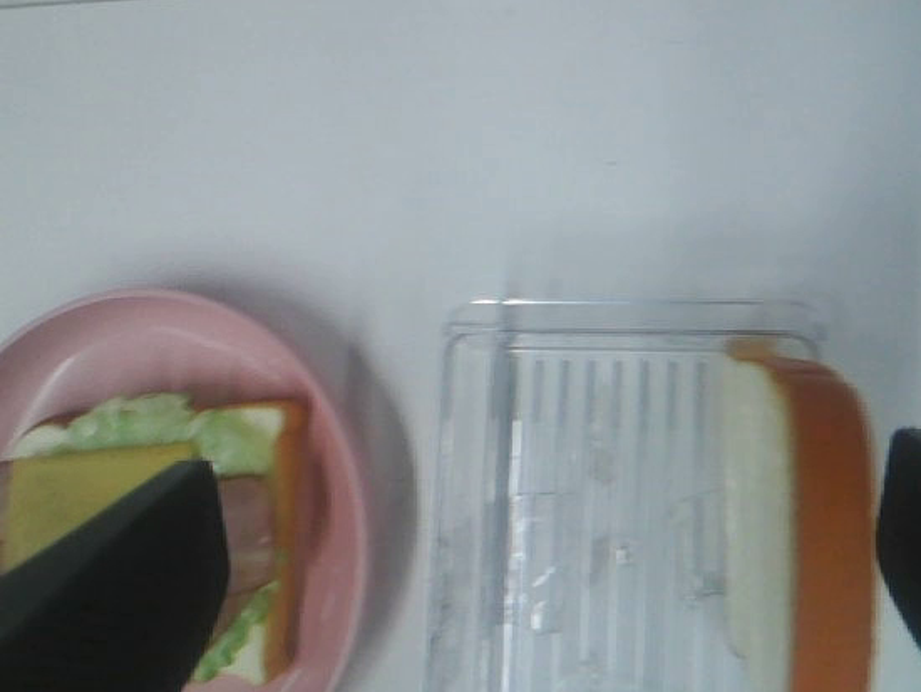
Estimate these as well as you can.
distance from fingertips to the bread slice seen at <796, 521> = 10 cm.
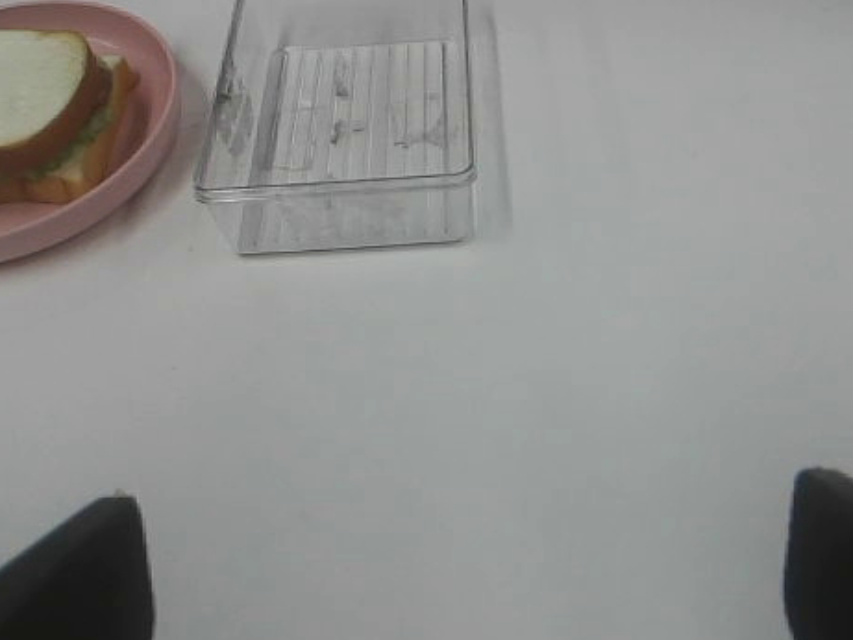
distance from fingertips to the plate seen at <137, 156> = 41 cm.
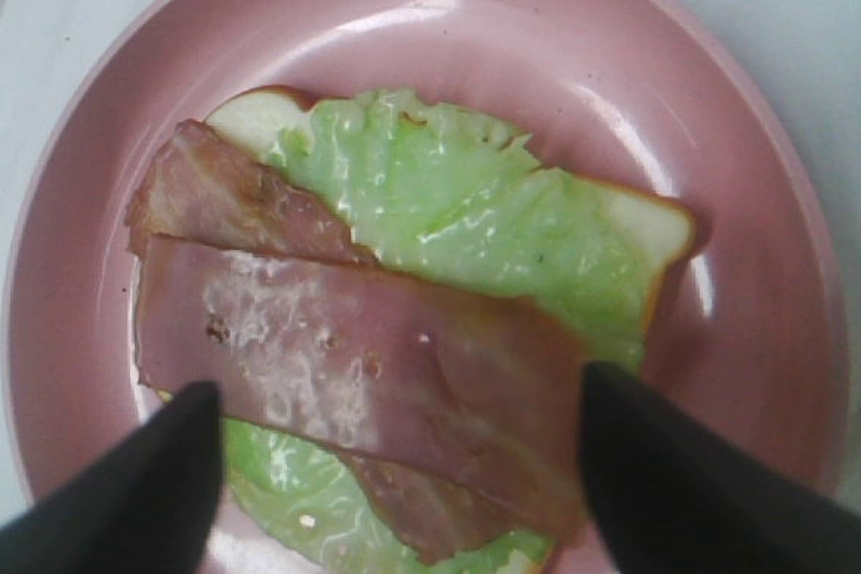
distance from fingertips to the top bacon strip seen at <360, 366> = 5 cm.
